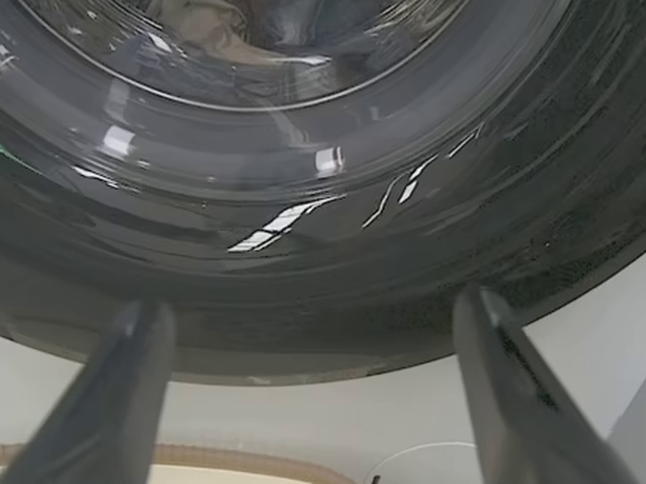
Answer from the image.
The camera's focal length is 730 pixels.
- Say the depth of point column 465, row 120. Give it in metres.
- 0.317 metres.
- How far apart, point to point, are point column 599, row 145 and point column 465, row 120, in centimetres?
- 5.7 centimetres.
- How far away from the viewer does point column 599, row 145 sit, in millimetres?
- 294 millimetres.
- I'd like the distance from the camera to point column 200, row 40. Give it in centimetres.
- 32.8 centimetres.
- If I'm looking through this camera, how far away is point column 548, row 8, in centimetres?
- 28.0 centimetres.
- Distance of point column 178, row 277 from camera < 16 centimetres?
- No.
